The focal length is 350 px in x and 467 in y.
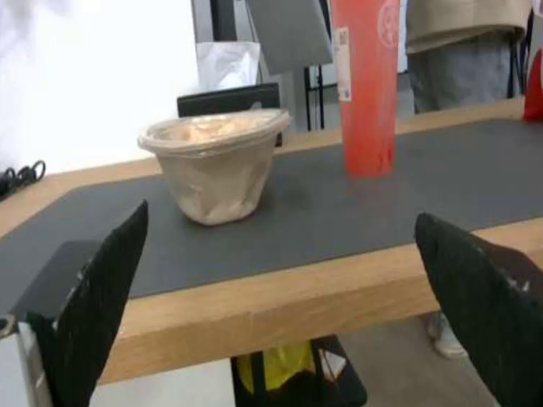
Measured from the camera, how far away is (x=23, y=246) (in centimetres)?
33.5

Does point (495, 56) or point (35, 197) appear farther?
point (495, 56)

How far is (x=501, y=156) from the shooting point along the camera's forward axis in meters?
0.423

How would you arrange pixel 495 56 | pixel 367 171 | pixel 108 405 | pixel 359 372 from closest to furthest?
1. pixel 367 171
2. pixel 108 405
3. pixel 495 56
4. pixel 359 372

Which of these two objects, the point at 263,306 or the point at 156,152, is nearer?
the point at 263,306

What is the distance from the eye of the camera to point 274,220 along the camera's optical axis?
0.326 m

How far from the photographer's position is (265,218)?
12.94 inches

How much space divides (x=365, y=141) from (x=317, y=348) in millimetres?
952

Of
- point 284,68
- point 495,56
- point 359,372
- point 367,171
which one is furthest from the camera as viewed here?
point 284,68

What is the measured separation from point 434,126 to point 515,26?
0.576 metres

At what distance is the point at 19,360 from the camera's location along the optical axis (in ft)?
0.217

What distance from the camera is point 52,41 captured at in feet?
2.446

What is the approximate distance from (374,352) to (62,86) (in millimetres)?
1303

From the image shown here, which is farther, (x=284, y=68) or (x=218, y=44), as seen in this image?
(x=284, y=68)

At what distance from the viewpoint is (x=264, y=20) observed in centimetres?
196.2

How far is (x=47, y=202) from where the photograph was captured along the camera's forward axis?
503mm

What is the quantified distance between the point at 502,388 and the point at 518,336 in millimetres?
12

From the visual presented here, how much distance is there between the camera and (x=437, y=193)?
1.108 feet

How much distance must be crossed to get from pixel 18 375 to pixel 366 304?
0.188 m

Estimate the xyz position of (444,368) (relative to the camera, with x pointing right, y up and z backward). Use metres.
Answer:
(0.659, -0.472, -1.334)

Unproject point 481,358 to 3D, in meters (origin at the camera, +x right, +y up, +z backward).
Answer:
(0.058, -0.032, -0.097)

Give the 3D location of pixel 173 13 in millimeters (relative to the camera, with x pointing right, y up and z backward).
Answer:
(-218, 317, -778)

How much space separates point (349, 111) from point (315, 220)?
136 millimetres
